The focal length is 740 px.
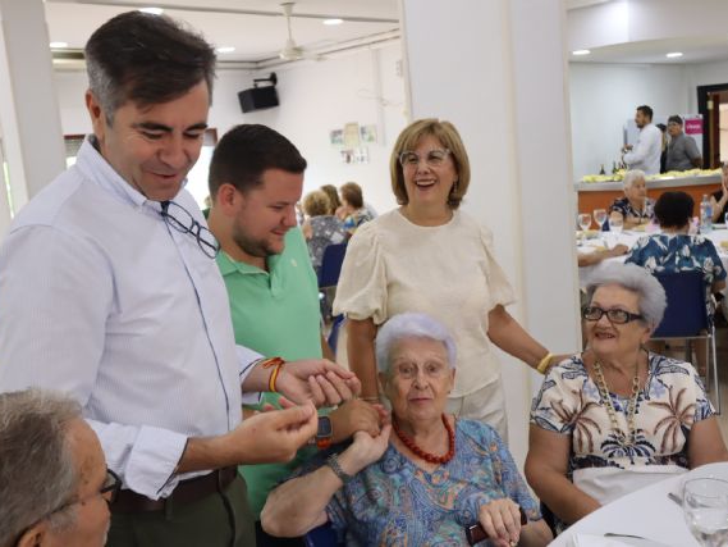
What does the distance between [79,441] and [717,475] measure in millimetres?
1527

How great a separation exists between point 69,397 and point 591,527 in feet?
3.96

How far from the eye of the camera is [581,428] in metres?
2.25

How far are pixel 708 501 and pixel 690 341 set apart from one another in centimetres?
425

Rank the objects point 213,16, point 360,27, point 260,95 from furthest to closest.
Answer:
point 260,95 > point 360,27 > point 213,16

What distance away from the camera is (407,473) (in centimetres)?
204

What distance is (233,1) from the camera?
7.68 m

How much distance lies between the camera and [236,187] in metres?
1.91

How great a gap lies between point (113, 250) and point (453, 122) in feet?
8.01

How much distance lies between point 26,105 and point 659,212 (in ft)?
14.2

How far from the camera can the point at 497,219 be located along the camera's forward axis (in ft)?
11.5

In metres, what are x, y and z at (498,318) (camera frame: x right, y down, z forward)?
(0.51, 0.17, 2.77)

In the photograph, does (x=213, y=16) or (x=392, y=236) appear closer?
(x=392, y=236)

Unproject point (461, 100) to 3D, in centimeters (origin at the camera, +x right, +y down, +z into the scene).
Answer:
(46, -81, 346)

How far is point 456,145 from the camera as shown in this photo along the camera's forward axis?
2613 mm

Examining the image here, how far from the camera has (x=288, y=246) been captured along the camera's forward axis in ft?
7.10

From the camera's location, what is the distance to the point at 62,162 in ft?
17.6

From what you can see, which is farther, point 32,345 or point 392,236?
point 392,236

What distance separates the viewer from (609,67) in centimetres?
1382

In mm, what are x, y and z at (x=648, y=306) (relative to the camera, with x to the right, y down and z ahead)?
(925, 108, 2382)

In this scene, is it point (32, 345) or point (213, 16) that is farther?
point (213, 16)

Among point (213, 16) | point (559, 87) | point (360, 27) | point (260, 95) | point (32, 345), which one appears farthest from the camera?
point (260, 95)

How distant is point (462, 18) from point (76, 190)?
248 cm
